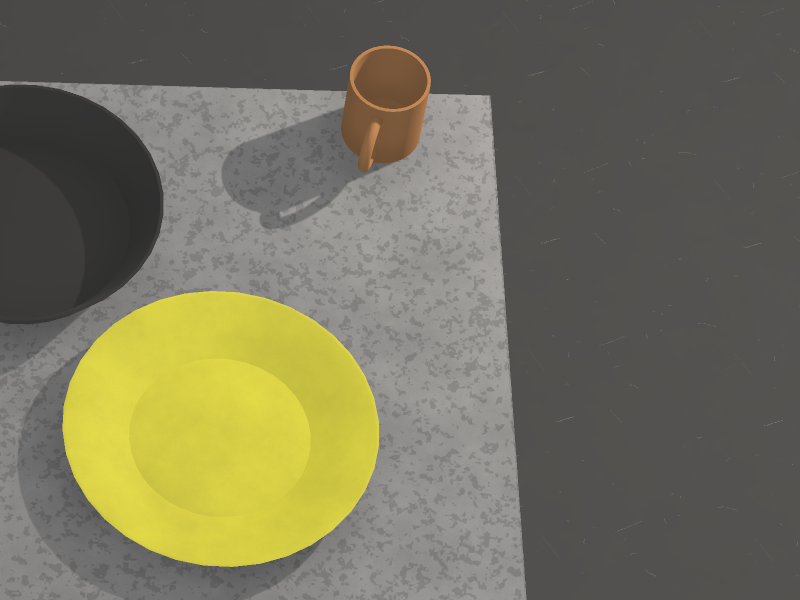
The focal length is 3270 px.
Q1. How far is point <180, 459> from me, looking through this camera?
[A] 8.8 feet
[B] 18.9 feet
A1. A

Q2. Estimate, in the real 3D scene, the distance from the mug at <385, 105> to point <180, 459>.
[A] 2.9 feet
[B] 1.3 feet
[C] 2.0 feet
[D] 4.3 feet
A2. B

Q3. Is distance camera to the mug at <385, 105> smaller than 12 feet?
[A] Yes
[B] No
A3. A

